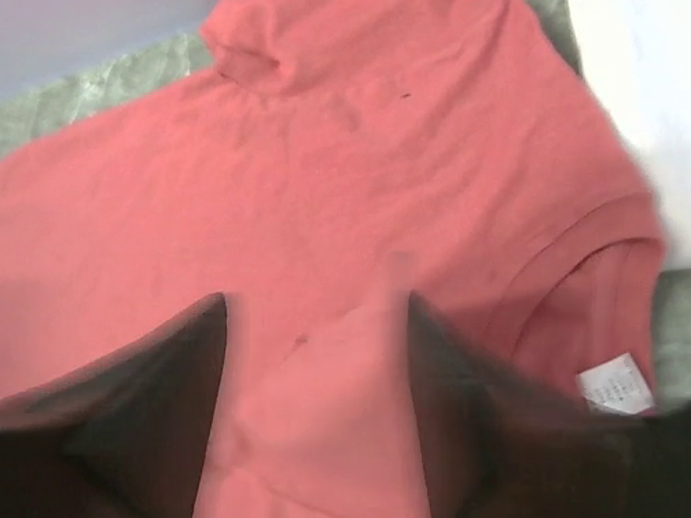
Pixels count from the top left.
Q1. Between the surface at (239,448) and the surface at (569,85), how far is it? [centimeters] Reply in plain English.
A1. Best guess: 29.5 cm.

Q2. Are the camera and the surface at (616,260) separated by more than 63 cm? Yes or no?
A2. No

Q3. distance camera the surface at (430,264)
[centimeters] Reply in plain English.
A3. Roughly 31.6 cm.

Q4. Report the depth value at the surface at (569,85). [centimeters] Reply in plain English.
A4. Looks like 29.0 cm.

Q5. The surface at (382,194) and the surface at (136,81): which is further from the camera? Reply in plain English.
A5. The more distant is the surface at (136,81).

Q6. I want to know how far the surface at (239,448) is from the camera. [centimeters] Reply in plain English.
A6. Estimated at 35.3 cm.

